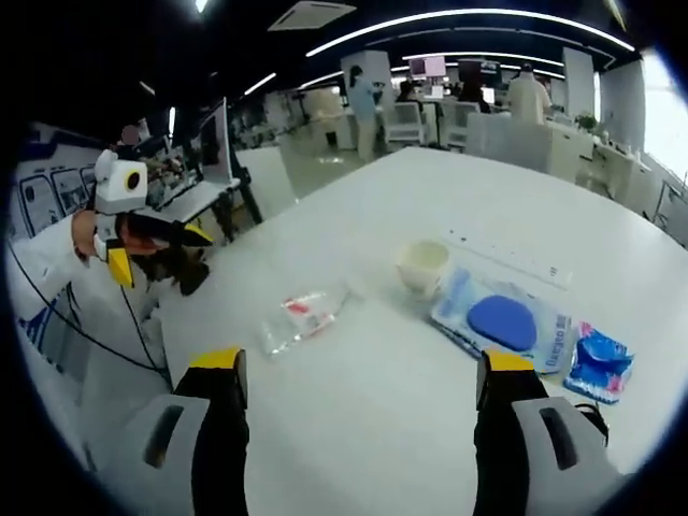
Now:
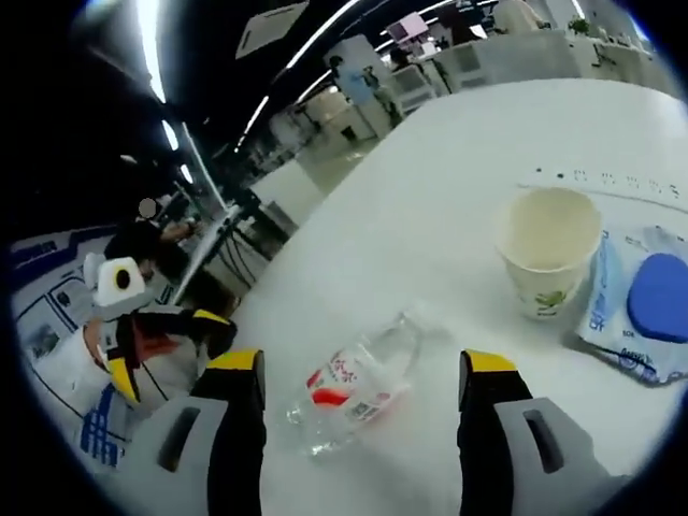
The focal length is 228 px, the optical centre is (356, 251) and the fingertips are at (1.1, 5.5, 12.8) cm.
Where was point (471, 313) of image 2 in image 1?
[379, 292]
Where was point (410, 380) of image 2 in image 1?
[337, 316]
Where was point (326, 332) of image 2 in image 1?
[286, 285]
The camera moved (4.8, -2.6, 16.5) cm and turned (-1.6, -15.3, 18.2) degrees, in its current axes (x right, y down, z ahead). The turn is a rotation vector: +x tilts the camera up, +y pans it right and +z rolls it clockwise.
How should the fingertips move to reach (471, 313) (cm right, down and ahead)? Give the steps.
Same point in image 1: (379, 292)
Lens distortion: too large to triangulate
Depth ~ 17.1 cm
Right of the camera ~ 9.8 cm
Down from the camera ~ 5.3 cm
From the fingertips = (right, down, depth) - fingertips = (9.8, 5.3, 17.1) - (1.1, 5.5, 12.8) = (8.7, -0.2, 4.3) cm
Between the fingers? no
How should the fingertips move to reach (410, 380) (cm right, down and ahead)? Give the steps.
Same point in image 1: (337, 316)
Lens distortion: too large to triangulate
Depth ~ 16.3 cm
Right of the camera ~ 4.5 cm
Down from the camera ~ 10.7 cm
From the fingertips = (right, down, depth) - fingertips = (4.5, 10.7, 16.3) - (1.1, 5.5, 12.8) = (3.4, 5.2, 3.5) cm
Between the fingers? no
